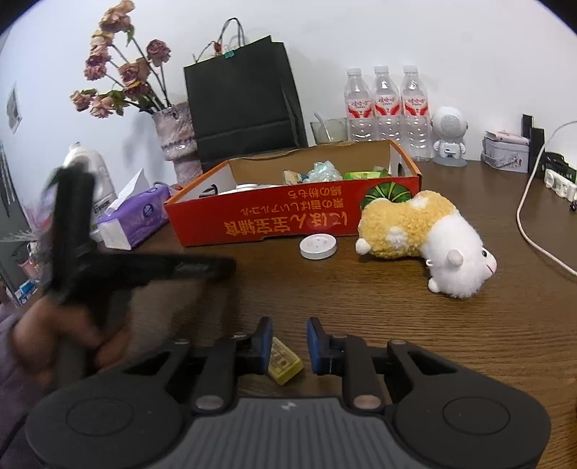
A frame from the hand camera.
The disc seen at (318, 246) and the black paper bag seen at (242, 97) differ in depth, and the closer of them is the disc.
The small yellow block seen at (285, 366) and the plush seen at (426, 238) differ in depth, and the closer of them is the small yellow block.
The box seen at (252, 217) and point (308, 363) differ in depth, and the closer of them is point (308, 363).
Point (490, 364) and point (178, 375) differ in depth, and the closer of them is point (178, 375).
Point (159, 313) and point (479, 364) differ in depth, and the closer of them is point (479, 364).
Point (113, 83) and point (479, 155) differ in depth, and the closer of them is point (479, 155).
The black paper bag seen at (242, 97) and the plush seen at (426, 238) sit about 50.8 centimetres from each other.
